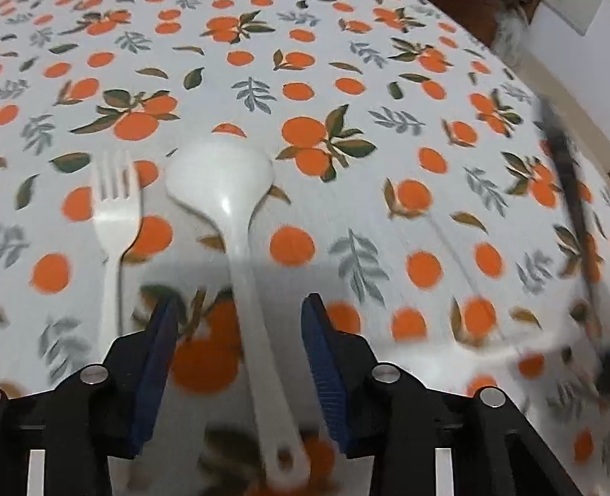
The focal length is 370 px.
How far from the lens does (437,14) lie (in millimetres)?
338

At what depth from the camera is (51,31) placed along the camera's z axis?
22.7 cm

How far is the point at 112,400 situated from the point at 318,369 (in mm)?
56

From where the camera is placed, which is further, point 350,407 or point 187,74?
point 187,74

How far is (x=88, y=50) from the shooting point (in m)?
0.218

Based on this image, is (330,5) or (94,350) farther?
(330,5)

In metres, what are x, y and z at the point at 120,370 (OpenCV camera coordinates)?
(-0.045, 0.032, 0.080)

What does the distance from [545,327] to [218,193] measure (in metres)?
0.197

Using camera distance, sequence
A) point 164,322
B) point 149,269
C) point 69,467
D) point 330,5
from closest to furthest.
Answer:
point 69,467 → point 164,322 → point 149,269 → point 330,5

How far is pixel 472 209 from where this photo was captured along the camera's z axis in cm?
20.6

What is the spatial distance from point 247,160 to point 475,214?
0.137 metres

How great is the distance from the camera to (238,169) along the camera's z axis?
17.0cm

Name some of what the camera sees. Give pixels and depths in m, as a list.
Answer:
- large white ladle (236, 212): 0.164 m
- orange-print cloth (302, 45): 0.253 m
- white plastic fork (117, 218): 0.159 m

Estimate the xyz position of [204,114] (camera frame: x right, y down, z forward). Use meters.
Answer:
(-0.058, -0.079, 0.203)

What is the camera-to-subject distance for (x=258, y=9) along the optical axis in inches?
10.77

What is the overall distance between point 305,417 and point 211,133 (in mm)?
155

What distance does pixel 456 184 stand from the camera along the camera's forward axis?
21.3 centimetres

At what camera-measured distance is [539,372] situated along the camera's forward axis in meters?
0.166
